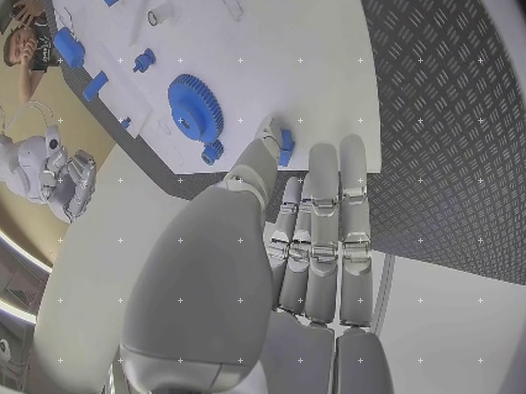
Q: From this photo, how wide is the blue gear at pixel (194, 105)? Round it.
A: approximately 2in
